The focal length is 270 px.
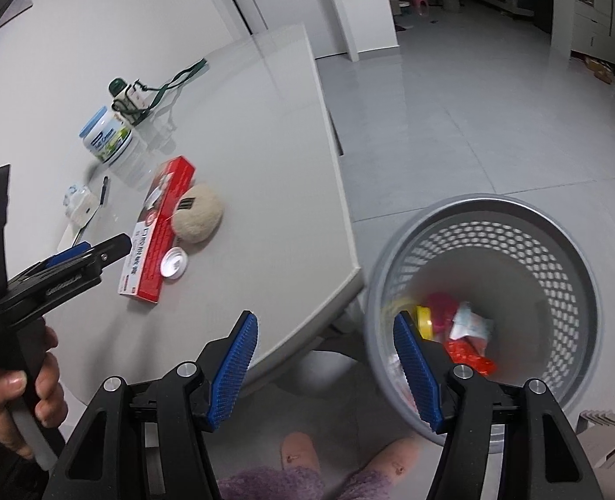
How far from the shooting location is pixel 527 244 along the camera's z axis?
0.248 m

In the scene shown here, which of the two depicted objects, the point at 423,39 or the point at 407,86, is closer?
the point at 407,86

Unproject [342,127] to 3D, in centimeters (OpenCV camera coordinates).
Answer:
(20.1, -73.3, 148.0)

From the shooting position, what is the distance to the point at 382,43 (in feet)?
5.776

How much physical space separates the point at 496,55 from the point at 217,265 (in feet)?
9.149

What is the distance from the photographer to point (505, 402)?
0.057 m

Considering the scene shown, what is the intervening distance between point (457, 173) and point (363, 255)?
0.611 meters

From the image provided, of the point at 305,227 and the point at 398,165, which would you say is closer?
the point at 305,227

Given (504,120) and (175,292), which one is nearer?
(175,292)

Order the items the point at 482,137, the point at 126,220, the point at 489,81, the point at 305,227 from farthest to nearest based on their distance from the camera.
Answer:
the point at 489,81
the point at 482,137
the point at 126,220
the point at 305,227

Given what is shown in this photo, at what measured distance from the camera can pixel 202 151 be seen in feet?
1.417

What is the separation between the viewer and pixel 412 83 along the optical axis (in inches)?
59.95

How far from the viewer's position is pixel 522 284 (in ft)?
0.921

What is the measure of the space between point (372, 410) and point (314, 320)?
76.2 centimetres

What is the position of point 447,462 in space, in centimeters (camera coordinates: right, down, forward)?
(3.1, 4.8, 4.0)

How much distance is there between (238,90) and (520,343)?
727mm

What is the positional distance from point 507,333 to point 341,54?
2.648 metres

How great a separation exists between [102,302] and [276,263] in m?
0.340

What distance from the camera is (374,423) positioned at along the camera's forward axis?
757mm

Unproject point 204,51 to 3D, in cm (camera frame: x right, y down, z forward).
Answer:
(-78.5, -144.9, 147.3)

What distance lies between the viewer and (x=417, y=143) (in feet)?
4.080

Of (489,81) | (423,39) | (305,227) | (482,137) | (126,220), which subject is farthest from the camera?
(423,39)

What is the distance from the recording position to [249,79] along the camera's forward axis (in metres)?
0.537
